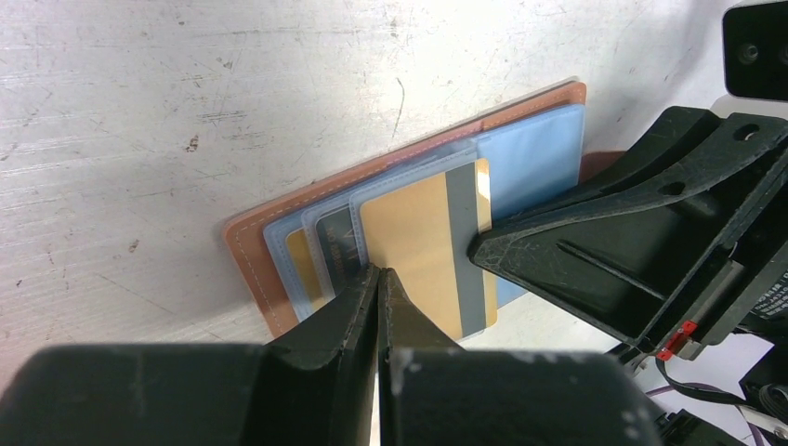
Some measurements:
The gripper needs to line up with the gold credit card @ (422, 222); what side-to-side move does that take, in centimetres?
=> right 1.7
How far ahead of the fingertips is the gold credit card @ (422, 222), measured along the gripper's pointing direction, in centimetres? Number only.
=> 2.0
